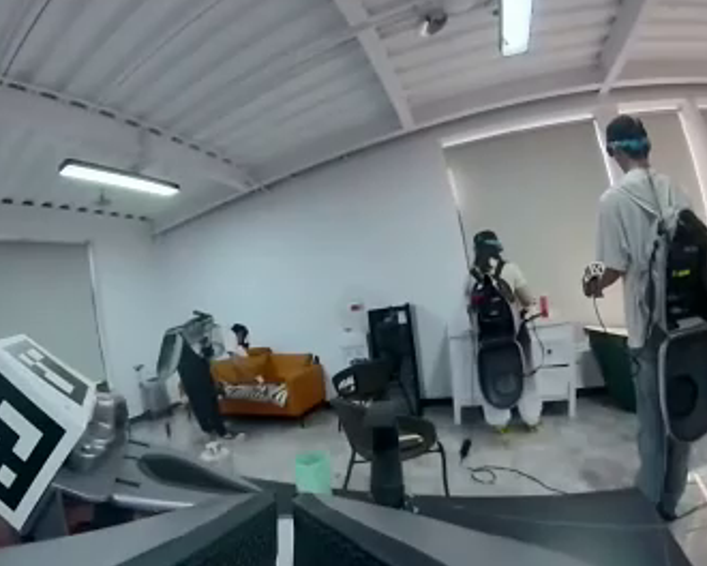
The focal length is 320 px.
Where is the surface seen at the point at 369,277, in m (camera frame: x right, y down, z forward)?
(0.163, -0.055, 3.293)

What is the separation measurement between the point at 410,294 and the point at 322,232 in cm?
111.9

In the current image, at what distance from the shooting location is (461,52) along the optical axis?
2.330m

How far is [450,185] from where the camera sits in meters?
3.139

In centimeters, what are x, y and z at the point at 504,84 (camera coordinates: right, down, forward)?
(141.7, -182.0, 276.8)

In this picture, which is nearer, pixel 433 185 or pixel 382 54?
pixel 382 54

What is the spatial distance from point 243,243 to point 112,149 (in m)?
1.852

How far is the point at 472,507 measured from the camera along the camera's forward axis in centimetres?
43.9

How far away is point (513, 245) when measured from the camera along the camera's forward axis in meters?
3.022

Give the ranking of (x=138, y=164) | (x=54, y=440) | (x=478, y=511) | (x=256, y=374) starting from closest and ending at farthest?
(x=54, y=440) → (x=478, y=511) → (x=138, y=164) → (x=256, y=374)

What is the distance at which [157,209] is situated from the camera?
3.898 m

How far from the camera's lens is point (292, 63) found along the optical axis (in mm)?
2121

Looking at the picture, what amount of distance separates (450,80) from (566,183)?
1400 millimetres

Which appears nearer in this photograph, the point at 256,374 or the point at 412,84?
the point at 412,84

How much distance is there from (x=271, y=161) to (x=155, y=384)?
310.9cm

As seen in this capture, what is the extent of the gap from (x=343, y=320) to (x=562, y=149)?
2699mm

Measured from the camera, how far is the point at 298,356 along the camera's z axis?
11.015 feet

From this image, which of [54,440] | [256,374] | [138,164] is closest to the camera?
[54,440]

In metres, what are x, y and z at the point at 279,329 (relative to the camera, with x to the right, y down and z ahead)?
(-0.826, 0.514, 3.552)

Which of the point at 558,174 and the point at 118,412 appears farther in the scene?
the point at 558,174

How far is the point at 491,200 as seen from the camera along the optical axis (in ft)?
10.166

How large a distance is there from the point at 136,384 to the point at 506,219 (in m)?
4.734

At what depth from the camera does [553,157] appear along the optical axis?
115.37 inches
